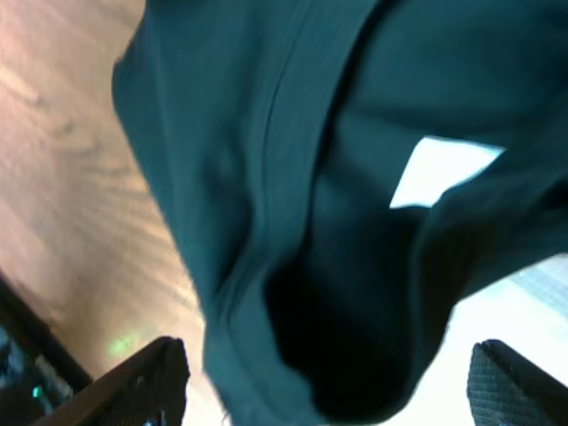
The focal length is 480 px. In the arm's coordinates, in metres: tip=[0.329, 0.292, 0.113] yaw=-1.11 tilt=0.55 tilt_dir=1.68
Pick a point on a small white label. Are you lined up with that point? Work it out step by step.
Small white label: pixel (445, 161)
Where the gripper would land: (471, 213)
Error right in the picture ~ -0.010 m
Error up in the picture ~ 0.023 m
Picture right, in the arm's axes = (cos(yaw), sin(yaw)) = (cos(-1.11), sin(-1.11)) = (0.445, -0.896)
Picture up, in the arm's axes = (-sin(yaw), cos(yaw)) = (0.896, 0.445)
Move = error right * picture right + error up * picture up = -0.010 * (0.445, -0.896) + 0.023 * (0.896, 0.445) = (0.016, 0.019) m
Target = tip + move = (0.329, 0.292) + (0.016, 0.019) = (0.345, 0.311) m
Distance to move = sqrt(0.016**2 + 0.019**2) = 0.025 m
Lined up (within 0.02 m)? 0.025 >= 0.02, so no
